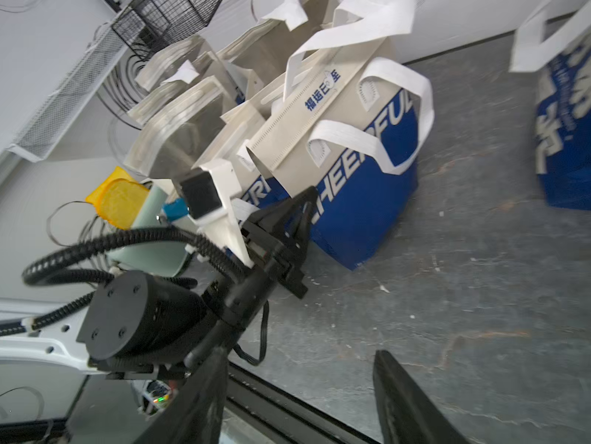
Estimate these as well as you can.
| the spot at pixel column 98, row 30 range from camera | 28 inches |
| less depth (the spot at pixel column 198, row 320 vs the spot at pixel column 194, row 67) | The spot at pixel column 198, row 320 |
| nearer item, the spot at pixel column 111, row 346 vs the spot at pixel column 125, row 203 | The spot at pixel column 111, row 346 |
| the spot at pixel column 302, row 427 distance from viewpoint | 15 inches |
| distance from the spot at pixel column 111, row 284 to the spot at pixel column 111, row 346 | 2 inches |
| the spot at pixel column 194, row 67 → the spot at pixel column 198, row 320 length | 17 inches |
